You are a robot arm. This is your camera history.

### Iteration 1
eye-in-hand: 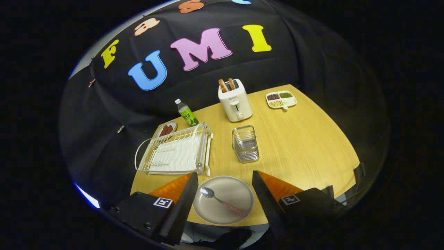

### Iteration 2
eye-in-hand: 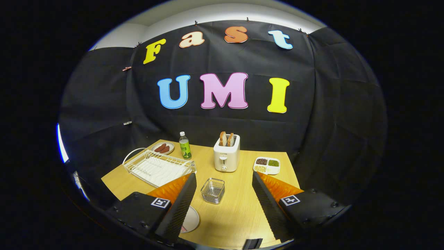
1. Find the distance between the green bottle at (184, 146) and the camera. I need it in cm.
The estimated depth of the green bottle at (184, 146) from the camera is 64.6 cm.
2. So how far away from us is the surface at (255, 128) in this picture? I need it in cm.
In this image, the depth of the surface at (255, 128) is roughly 84.2 cm.
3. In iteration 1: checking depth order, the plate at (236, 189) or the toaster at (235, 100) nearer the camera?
In the comparison between the plate at (236, 189) and the toaster at (235, 100), the closer to the camera is the plate.
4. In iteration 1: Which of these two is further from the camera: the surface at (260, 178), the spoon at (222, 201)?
Looking at the surface at (260, 178) and the spoon at (222, 201), the one further back is the spoon at (222, 201).
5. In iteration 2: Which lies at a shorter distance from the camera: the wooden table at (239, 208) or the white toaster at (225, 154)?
Between the wooden table at (239, 208) and the white toaster at (225, 154), the one closer to the camera is the wooden table.
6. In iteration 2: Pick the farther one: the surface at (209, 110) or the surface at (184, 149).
Given the surface at (209, 110) and the surface at (184, 149), the farther one from the lens is the surface at (209, 110).
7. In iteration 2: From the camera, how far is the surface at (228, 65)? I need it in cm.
The depth of the surface at (228, 65) is 67.9 cm.
